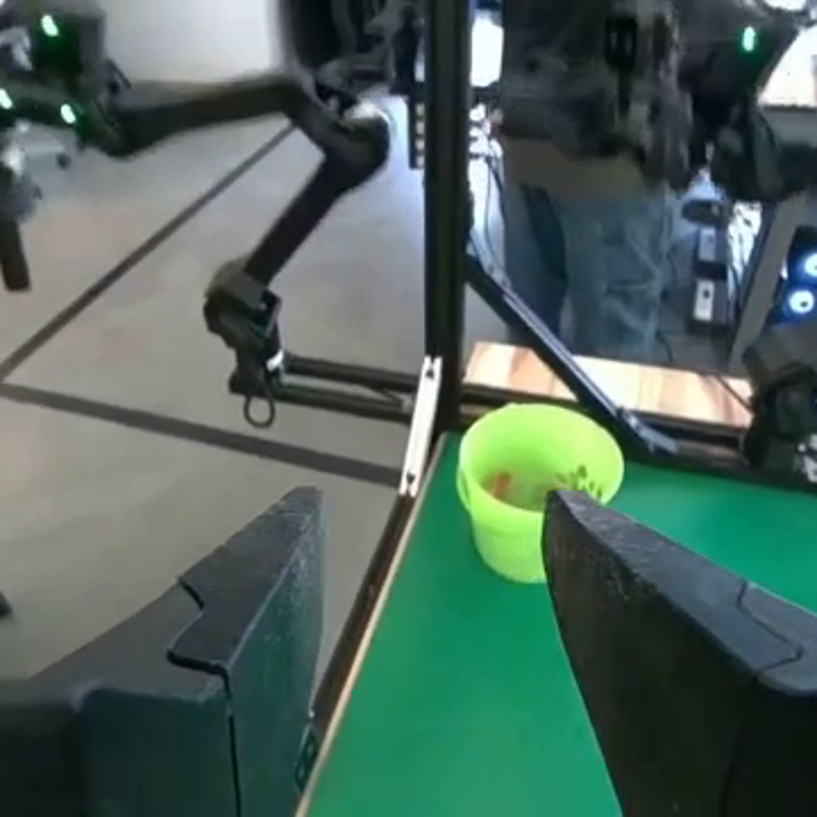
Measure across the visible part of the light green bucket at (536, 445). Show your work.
Real size: about 16.1 cm
Edges: (474, 543), (579, 415)
Apparent size = sqrt((579 - 474)^2 + (543 - 415)^2) = 166 px
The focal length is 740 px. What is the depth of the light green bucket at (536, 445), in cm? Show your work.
Depth = focal length * real size / apparent size = 740 * 16.1 / 166 = 71.8 cm
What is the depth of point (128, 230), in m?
3.257
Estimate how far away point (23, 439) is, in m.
2.229
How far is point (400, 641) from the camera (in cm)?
66.8
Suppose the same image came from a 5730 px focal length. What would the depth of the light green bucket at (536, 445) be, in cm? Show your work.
Depth = focal length * real size / apparent size = 5730 * 16.1 / 166 = 555.7 cm
